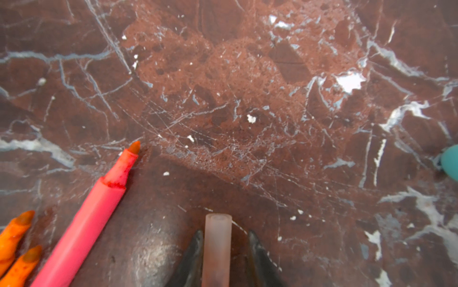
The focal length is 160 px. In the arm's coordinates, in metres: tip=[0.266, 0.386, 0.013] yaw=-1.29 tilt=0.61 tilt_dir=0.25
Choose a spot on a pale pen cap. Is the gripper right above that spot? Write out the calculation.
Pale pen cap: at (217, 243)
Where the gripper would land: (221, 237)
Error right in the picture ~ -0.002 m
Error up in the picture ~ -0.003 m
Picture right, in the arm's axes = (cos(yaw), sin(yaw)) = (cos(-1.29), sin(-1.29)) = (0.277, -0.961)
Picture up, in the arm's axes = (-sin(yaw), cos(yaw)) = (0.961, 0.277)
Move = error right * picture right + error up * picture up = -0.002 * (0.277, -0.961) + (-0.003) * (0.961, 0.277) = (-0.003, 0.001) m
Goal = tip + move = (0.266, 0.386) + (-0.003, 0.001) = (0.263, 0.387) m
Length of the move = sqrt((-0.003)**2 + 0.001**2) = 0.003 m
Lined up (within 0.02 m)? 0.003 < 0.02, so yes
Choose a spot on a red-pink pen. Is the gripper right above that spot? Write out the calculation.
Red-pink pen: at (81, 223)
Where the gripper would land: (221, 237)
Error right in the picture ~ -0.072 m
Error up in the picture ~ 0.010 m
Picture right, in the arm's axes = (cos(yaw), sin(yaw)) = (cos(-1.29), sin(-1.29)) = (0.277, -0.961)
Picture up, in the arm's axes = (-sin(yaw), cos(yaw)) = (0.961, 0.277)
Move = error right * picture right + error up * picture up = -0.072 * (0.277, -0.961) + 0.010 * (0.961, 0.277) = (-0.010, 0.072) m
Goal = tip + move = (0.266, 0.386) + (-0.010, 0.072) = (0.256, 0.458) m
Length of the move = sqrt((-0.010)**2 + 0.072**2) = 0.073 m
Lined up (within 0.02 m)? 0.073 >= 0.02, so no
